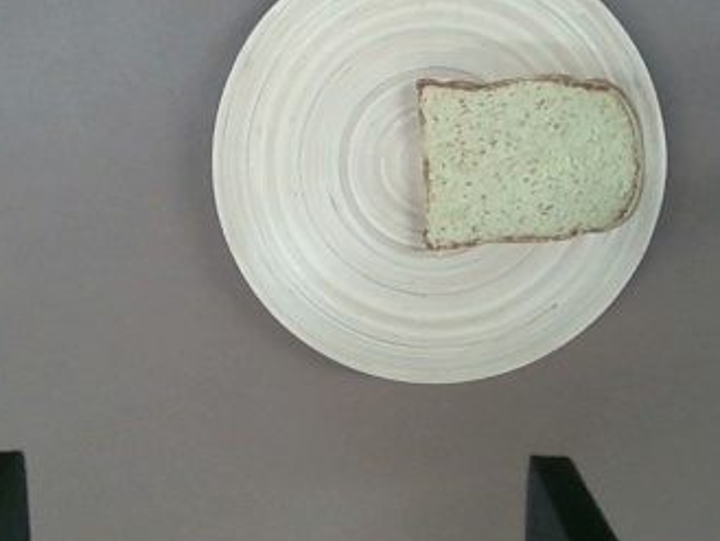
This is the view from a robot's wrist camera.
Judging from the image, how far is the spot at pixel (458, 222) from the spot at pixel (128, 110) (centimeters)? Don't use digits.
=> Twenty-five centimetres
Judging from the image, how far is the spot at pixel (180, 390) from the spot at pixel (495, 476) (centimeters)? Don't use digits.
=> Twenty-five centimetres
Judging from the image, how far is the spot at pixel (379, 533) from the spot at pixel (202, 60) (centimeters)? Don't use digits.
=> Thirty-eight centimetres
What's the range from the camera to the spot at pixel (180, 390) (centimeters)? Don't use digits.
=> Sixty-five centimetres
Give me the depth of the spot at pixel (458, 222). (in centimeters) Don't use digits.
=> Fifty-nine centimetres
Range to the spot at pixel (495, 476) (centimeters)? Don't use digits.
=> Sixty-six centimetres
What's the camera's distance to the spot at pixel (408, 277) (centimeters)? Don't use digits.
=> Sixty-one centimetres
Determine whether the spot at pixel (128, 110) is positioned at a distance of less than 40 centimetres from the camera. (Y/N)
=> N
